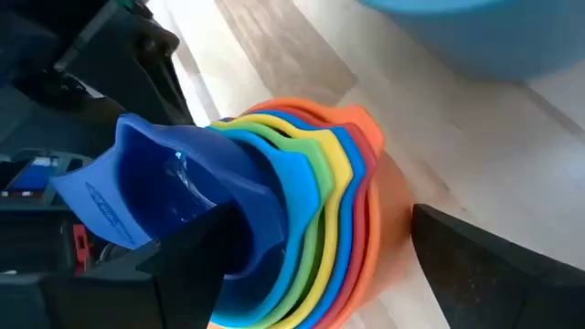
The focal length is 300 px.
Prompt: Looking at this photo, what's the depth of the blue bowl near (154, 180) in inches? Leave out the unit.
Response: 4.1

